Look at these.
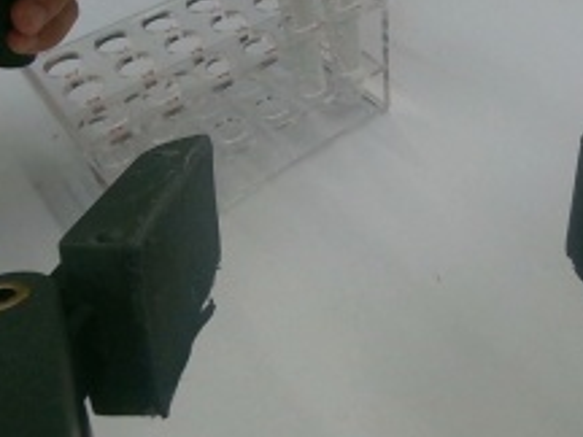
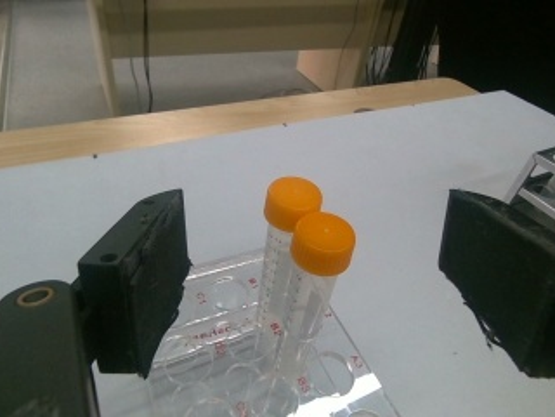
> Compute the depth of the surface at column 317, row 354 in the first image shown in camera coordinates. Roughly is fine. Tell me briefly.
About 24 cm.
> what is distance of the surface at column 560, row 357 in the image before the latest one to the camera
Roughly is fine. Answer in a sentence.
The depth is 22 cm.
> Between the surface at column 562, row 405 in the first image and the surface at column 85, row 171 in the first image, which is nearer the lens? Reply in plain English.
Should be the surface at column 562, row 405 in the first image.
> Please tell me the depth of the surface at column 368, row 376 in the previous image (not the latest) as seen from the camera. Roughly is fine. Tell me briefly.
23 cm, roughly.
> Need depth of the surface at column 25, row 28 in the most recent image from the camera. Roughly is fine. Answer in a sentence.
That's 244 cm.
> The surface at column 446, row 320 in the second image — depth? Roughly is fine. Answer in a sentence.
The surface at column 446, row 320 in the second image sits about 25 cm away.
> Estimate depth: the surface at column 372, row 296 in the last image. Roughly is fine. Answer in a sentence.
It's roughly 26 cm from the lens.
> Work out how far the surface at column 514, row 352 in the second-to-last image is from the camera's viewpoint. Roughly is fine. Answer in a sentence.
That's 22 cm.
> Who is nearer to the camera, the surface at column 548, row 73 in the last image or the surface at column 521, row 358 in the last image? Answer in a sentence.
The surface at column 521, row 358 in the last image is closer to the camera.
